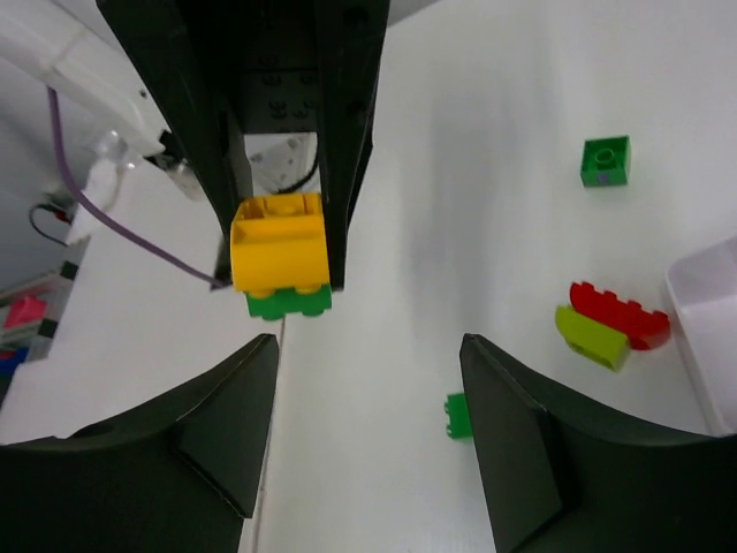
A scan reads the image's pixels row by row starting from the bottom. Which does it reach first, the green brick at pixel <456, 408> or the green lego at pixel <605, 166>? the green brick
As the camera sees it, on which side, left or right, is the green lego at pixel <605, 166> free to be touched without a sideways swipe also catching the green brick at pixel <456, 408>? right
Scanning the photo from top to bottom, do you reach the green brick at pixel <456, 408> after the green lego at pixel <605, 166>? yes
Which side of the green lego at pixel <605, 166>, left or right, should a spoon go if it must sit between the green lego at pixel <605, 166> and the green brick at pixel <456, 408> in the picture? left
